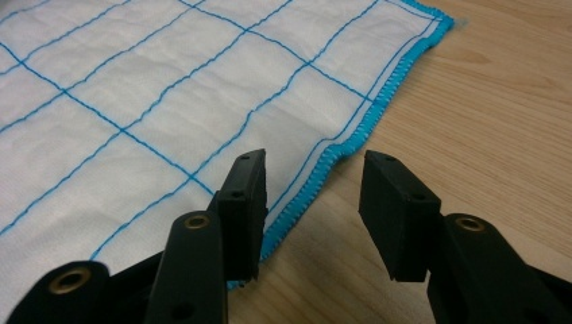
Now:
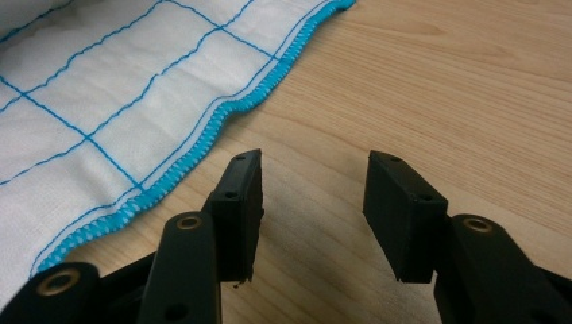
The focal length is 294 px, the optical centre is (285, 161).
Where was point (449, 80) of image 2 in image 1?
[498, 111]
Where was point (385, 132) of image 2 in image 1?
[432, 162]
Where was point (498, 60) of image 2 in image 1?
[550, 92]
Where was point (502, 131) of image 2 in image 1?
[554, 167]
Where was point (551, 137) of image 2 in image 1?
out of view
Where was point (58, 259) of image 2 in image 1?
hidden
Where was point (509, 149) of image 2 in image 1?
[561, 186]
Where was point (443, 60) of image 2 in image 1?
[491, 90]
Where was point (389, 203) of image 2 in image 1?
on the gripper
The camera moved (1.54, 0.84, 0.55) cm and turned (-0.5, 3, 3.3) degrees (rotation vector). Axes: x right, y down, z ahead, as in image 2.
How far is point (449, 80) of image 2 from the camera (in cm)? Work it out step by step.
Same point in image 1: (498, 111)
Lens distortion: small
Without the rotation = (498, 111) rotated by (0.5, -3, -3.3) degrees = (473, 99)
Parallax in x = 473 − 449 = 24 px
Pixels from centre = 473 − 285 = 188 px
Depth = (focal length × move right − pixels from centre × move ahead) / parallax = (294 × 1.54 − 188 × 0.55) / 24 = (452.76 − 103.4) / 24 = 349.36 / 24 = 14.6 cm
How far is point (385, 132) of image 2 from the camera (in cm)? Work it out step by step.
Same point in image 1: (432, 162)
Lens distortion: small
Without the rotation = (432, 162) rotated by (0.5, -3, -3.3) degrees = (413, 152)
Parallax in x = 413 − 385 = 28 px
Pixels from centre = 413 − 285 = 128 px
Depth = (focal length × move right − pixels from centre × move ahead) / parallax = (294 × 1.54 − 128 × 0.55) / 28 = (452.76 − 70.4) / 28 = 382.36 / 28 = 13.7 cm
